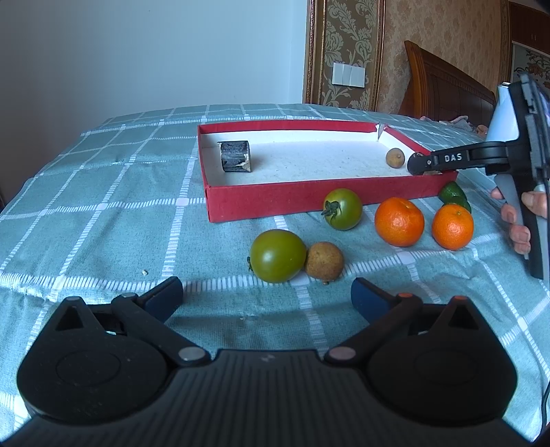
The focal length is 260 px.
1. Is a finger opening of 70 millimetres wide enough for the green tomato seen at (277,252)?
yep
2. If the green tomato seen at (277,252) stays put, which way does the wooden headboard seen at (442,92) go to reach it, right or left?
left
3. Across the image, toward the small brown fruit seen at (394,157), which way does the green tomato seen at (277,252) need to go? Left or right?
right
4. vertically in the picture, does the wooden headboard seen at (442,92) go down or up to reach the green tomato seen at (277,252)?
down
5. If the small brown fruit seen at (394,157) were slid to the green tomato seen at (277,252), which way would it move in the image, down or up?
down
6. i need to know: does the wooden headboard seen at (442,92) go farther from the camera or closer to the camera when it's moved to the small brown fruit seen at (394,157)?
closer
7. With the wooden headboard seen at (442,92) as the destination, does the green tomato seen at (277,252) travel closer to the camera or farther from the camera?
farther
